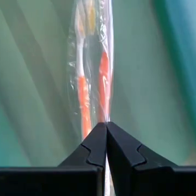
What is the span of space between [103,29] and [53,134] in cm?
10.5

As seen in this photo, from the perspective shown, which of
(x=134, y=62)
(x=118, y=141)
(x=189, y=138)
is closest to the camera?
(x=118, y=141)

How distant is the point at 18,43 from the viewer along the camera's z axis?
0.490 ft

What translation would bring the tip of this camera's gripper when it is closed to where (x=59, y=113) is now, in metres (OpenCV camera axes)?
(-0.042, -0.004, 0.053)

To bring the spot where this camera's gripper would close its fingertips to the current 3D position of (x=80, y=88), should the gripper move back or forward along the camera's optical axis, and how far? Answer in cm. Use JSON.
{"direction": "forward", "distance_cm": 4.4}

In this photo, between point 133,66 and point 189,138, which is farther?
point 189,138

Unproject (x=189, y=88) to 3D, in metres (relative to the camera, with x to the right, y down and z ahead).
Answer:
(0.091, -0.009, 0.177)

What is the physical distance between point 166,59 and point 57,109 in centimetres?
11.9

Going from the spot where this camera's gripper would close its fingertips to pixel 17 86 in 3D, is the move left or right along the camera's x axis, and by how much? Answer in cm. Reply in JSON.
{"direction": "left", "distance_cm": 7.8}

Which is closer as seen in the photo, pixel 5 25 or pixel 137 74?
pixel 5 25

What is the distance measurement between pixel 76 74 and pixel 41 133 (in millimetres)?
64

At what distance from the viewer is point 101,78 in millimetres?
151

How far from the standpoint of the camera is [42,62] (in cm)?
15.5

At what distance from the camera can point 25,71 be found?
0.153 meters

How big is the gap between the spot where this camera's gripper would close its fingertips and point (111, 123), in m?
0.007

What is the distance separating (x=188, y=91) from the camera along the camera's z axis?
0.180 metres

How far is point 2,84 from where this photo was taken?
0.149m

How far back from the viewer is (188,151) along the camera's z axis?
198 millimetres

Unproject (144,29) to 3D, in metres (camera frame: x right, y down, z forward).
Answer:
(0.045, -0.067, 0.172)

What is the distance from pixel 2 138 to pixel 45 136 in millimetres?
37

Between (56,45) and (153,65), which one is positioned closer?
(56,45)

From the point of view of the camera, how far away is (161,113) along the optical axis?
0.188 m

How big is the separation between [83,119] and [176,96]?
102 mm

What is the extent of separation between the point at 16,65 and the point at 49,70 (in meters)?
0.029

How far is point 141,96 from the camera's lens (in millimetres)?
181

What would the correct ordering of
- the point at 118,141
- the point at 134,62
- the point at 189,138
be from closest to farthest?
the point at 118,141 < the point at 134,62 < the point at 189,138

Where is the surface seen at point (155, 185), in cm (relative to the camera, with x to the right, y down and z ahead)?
(1.4, 2.1, 4.3)
